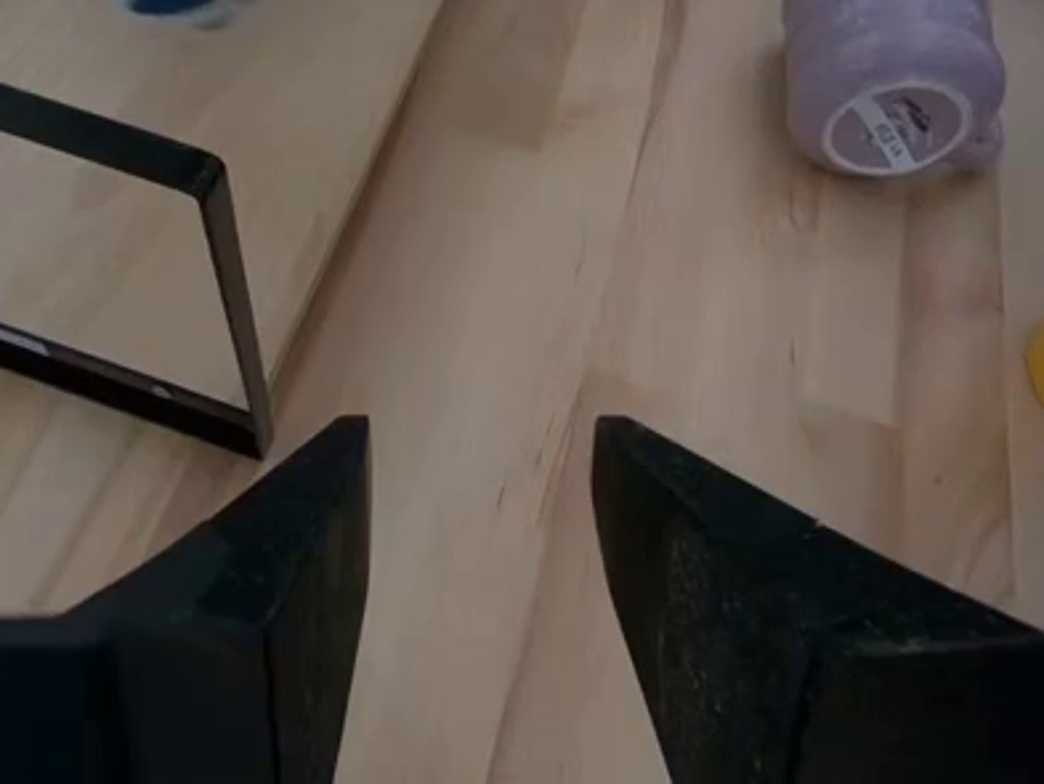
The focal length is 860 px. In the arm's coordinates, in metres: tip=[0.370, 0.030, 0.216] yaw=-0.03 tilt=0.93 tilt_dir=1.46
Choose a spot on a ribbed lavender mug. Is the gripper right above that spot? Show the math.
Ribbed lavender mug: at (891, 46)
Spot straight below the gripper: (382, 723)
Error right in the image: about 0.209 m
Error up in the image: about 0.253 m
Image right, in the arm's axes = (cos(yaw), sin(yaw)) = (cos(-0.03), sin(-0.03)) = (1.000, -0.030)
Image up, in the arm's axes = (-sin(yaw), cos(yaw)) = (0.030, 1.000)
Move = error right * image right + error up * image up = 0.209 * (1.000, -0.030) + 0.253 * (0.030, 1.000) = (0.217, 0.247) m
Goal = tip + move = (0.370, 0.030) + (0.217, 0.247) = (0.587, 0.277) m
Length of the move = sqrt(0.217^2 + 0.247^2) = 0.329 m
Lined up (within 0.02 m)? 0.329 >= 0.02, so no
